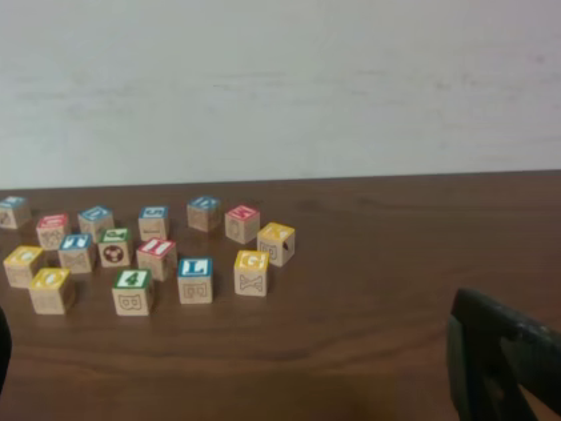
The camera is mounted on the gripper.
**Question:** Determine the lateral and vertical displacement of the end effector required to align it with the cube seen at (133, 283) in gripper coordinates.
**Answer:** left by 7.8 cm, down by 17.4 cm

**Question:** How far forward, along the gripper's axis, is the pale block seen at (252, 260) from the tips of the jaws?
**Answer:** 26.9 cm

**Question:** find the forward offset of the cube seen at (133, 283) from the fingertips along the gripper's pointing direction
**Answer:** 24.1 cm

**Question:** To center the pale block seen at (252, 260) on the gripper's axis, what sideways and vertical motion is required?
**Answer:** right by 2.9 cm, down by 16.9 cm

